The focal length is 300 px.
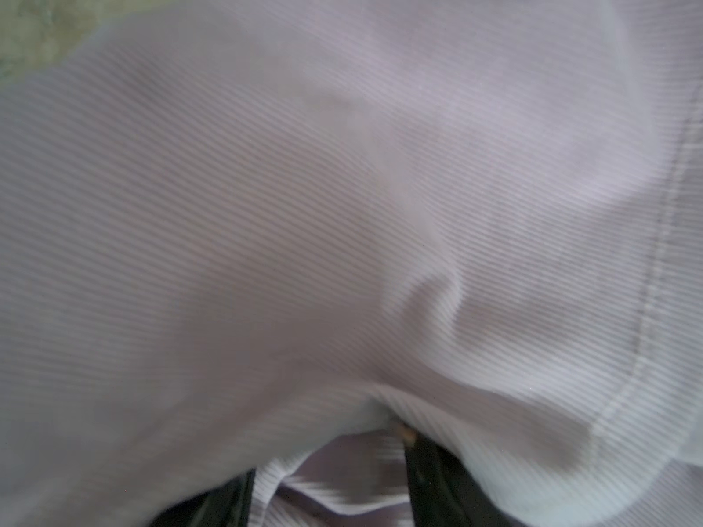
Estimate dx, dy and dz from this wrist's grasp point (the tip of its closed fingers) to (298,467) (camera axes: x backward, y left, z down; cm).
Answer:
(-0.9, 1.2, 1.8)

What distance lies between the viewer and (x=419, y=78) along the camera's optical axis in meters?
0.085

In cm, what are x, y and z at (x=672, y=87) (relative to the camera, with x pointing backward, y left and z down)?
(-9.0, -9.2, -4.8)

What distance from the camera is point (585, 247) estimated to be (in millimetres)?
87

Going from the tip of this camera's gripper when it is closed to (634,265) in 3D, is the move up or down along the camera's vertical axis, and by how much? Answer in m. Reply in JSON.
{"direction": "up", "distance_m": 0.048}

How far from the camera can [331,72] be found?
0.286 feet

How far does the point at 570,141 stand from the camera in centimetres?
8.7

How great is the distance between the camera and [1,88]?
90 mm

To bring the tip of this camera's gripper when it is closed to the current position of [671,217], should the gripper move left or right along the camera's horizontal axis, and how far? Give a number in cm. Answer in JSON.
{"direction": "right", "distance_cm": 9.6}

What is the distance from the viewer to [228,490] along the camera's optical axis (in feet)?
0.217

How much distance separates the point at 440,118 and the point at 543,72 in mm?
31

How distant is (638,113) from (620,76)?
11 millimetres

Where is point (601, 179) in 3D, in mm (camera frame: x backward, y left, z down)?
(-88, -71, -22)

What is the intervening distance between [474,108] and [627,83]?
0.144ft

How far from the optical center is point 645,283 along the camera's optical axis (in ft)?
0.285

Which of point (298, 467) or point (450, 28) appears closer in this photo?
point (450, 28)

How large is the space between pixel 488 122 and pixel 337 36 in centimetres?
5.0

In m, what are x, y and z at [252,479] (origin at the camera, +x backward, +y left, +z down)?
(-0.083, 0.028, 0.056)

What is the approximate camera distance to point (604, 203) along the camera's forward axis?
0.290 feet

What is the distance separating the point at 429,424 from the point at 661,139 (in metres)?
0.101

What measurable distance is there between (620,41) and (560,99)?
0.023m

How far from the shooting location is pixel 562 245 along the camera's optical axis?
0.283ft

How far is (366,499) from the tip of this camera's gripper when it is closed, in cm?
3.1

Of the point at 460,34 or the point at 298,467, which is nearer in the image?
the point at 460,34
